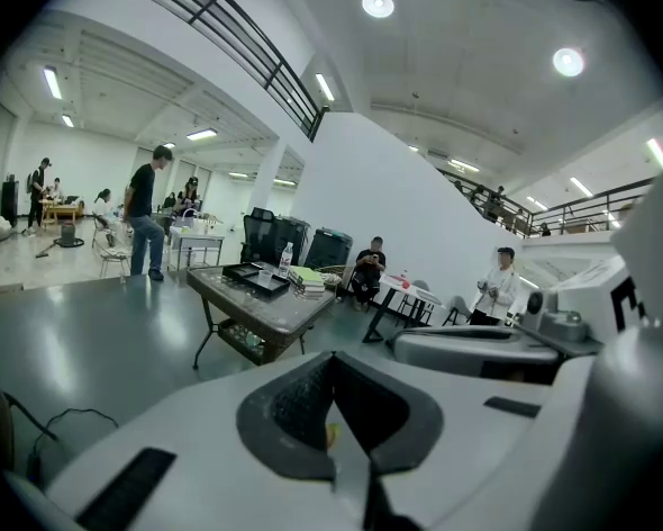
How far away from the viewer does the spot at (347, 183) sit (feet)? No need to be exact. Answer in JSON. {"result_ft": 10}
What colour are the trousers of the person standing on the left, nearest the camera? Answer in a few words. Blue
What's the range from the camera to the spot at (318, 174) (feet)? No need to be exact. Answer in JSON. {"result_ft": 11}
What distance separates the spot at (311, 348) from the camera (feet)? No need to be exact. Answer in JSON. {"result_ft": 5}
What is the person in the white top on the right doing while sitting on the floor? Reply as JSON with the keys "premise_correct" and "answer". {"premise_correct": false, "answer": "The person in the white top isn't sitting on the floor; they are standing, with their hands held in front of them."}
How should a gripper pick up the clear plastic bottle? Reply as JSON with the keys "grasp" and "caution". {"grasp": "Close the jaws around the sides of the bottle's body and lift it straight up", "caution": "Squeeze gently so the thin plastic doesn't buckle, and keep it upright"}
